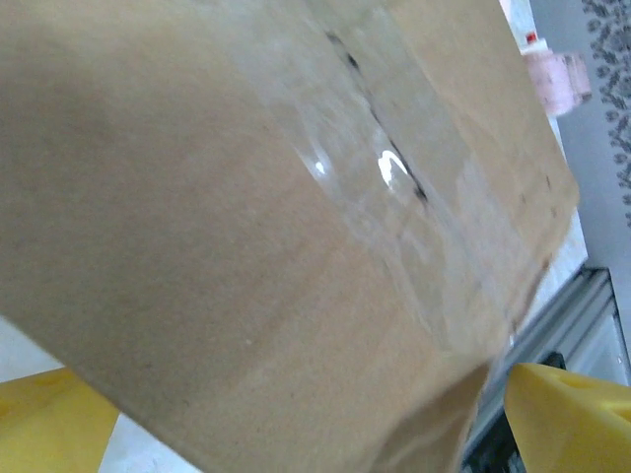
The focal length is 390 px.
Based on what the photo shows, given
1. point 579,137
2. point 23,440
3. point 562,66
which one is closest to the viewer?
point 23,440

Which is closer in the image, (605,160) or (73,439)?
(73,439)

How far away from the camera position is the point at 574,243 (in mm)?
528

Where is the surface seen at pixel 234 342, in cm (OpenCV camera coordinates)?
(-1.3, 1.8, 6.7)

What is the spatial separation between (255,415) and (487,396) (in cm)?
40.7

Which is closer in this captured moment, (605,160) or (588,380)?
(588,380)

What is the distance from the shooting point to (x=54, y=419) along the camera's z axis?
7.2cm

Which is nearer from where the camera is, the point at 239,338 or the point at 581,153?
the point at 239,338

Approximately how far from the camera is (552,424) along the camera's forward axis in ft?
0.255

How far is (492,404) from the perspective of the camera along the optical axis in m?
0.397

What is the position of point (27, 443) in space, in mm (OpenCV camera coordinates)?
(-48, 35, 65)

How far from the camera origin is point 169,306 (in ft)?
0.204

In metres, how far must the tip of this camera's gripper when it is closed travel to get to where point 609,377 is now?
0.671

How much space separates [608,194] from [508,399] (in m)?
0.605

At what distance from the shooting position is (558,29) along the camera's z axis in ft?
1.739

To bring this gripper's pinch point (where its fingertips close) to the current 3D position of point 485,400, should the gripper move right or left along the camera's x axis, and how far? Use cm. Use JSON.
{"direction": "right", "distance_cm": 18.1}

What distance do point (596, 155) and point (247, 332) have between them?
65.3cm

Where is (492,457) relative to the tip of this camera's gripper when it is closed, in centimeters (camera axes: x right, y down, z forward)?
(17.9, 18.0, 28.3)

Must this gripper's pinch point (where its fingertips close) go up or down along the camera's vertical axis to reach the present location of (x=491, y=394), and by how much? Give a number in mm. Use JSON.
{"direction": "down", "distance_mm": 127}

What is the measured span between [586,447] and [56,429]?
0.098 metres

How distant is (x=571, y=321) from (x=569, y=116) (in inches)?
11.50

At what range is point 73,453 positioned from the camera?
0.255ft

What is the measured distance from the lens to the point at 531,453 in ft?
0.278

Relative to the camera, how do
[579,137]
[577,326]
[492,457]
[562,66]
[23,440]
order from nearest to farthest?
1. [23,440]
2. [492,457]
3. [562,66]
4. [577,326]
5. [579,137]

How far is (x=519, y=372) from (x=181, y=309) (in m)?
0.077

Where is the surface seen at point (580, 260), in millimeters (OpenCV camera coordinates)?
(378, 29, 534)

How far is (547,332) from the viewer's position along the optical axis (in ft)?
1.586
